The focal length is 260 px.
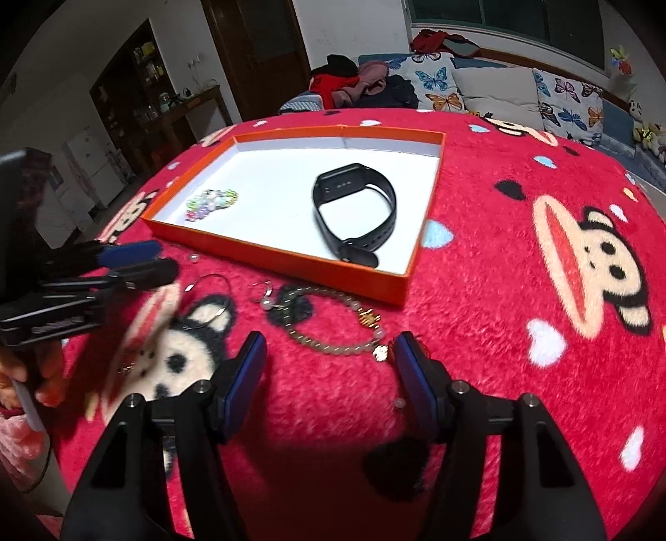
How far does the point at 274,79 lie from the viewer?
183.5 cm

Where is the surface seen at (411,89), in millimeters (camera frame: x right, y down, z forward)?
(438, -1030, 1130)

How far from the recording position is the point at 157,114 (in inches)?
66.78

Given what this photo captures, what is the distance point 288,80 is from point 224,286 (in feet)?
7.913

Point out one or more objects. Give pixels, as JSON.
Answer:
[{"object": "beaded bracelet", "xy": [333, 329]}]

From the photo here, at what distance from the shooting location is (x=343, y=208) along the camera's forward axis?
8.09 inches

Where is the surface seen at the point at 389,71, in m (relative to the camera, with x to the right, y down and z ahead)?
(0.346, -1.248, 1.209)

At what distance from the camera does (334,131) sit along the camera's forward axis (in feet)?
0.880

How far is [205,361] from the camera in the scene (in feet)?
0.461

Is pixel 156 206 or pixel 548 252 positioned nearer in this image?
pixel 548 252

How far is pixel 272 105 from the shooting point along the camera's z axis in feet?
6.763

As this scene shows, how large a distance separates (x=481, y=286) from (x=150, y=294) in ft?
0.883

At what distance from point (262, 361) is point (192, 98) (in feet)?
8.344

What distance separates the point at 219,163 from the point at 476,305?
36.2cm

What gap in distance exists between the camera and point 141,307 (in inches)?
7.25

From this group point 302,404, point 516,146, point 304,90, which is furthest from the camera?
point 304,90

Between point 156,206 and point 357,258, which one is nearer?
point 357,258

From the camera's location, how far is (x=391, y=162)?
24.1cm
